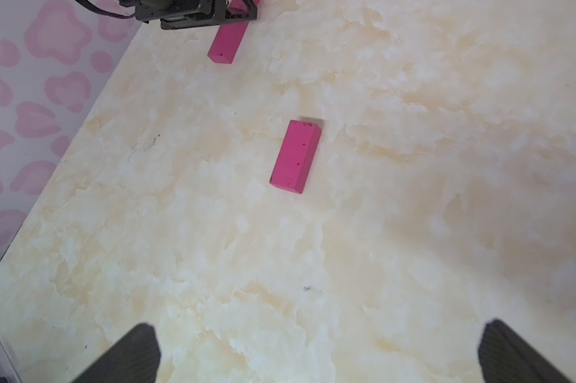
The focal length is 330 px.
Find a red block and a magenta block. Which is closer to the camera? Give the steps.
Red block: at (294, 158), depth ≈ 30.2 cm
Magenta block: at (232, 40), depth ≈ 39.9 cm
Comparison: 30.2 < 39.9
Answer: red block
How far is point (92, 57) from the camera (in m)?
0.558
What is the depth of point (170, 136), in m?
0.403
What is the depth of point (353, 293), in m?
0.253
